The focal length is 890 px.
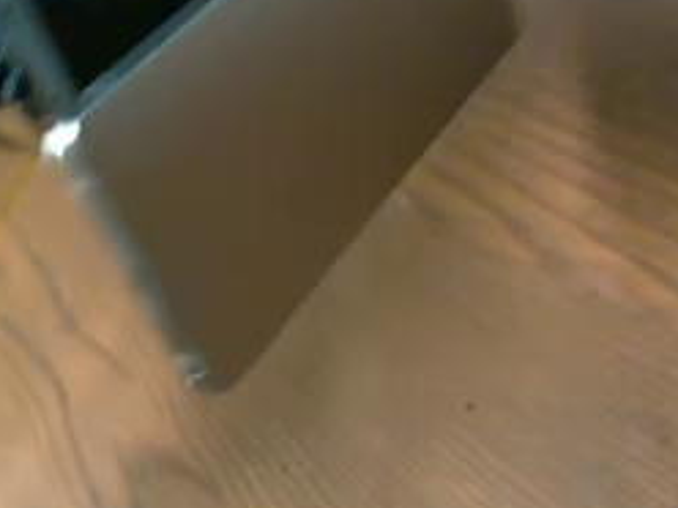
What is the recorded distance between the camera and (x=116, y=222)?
0.18 meters

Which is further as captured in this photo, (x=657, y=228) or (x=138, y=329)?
(x=138, y=329)

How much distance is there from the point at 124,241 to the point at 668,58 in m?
0.29

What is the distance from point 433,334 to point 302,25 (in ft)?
0.76

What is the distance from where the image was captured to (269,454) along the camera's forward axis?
453mm

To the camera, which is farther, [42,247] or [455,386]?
[42,247]

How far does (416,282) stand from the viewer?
0.44 meters

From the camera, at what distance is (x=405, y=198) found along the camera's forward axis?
47.1 cm

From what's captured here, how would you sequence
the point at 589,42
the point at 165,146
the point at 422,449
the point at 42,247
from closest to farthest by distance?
the point at 165,146 → the point at 422,449 → the point at 589,42 → the point at 42,247

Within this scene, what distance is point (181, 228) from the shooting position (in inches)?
7.47

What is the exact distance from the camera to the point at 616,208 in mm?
376

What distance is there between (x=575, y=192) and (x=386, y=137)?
0.18 metres

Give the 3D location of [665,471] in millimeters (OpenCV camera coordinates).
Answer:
(109, 74, 311)

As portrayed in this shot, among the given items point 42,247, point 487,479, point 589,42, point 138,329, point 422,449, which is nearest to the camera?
point 487,479

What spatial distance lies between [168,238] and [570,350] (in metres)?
0.22

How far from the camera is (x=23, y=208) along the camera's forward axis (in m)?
0.89

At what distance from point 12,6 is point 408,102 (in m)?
0.11

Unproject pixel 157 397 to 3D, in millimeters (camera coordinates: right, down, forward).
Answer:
(-116, 91, 552)

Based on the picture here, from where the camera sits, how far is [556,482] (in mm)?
337

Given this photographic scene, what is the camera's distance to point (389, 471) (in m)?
0.39

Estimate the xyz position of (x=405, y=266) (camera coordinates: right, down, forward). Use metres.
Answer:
(0.032, 0.006, 0.448)

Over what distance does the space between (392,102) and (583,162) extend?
183 millimetres

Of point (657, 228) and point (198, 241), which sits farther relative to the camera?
point (657, 228)
